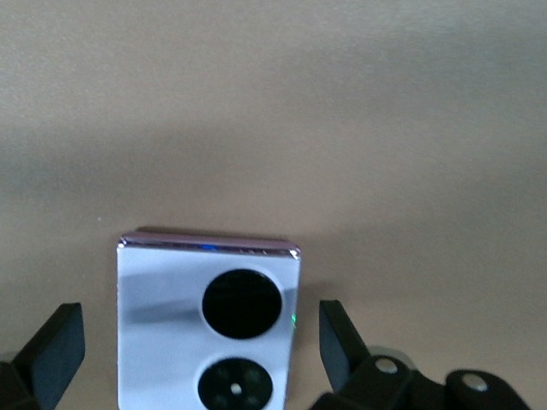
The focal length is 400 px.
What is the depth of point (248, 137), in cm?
16.3
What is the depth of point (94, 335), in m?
0.182
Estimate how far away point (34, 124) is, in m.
0.163
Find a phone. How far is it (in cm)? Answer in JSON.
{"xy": [208, 301], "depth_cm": 15.9}
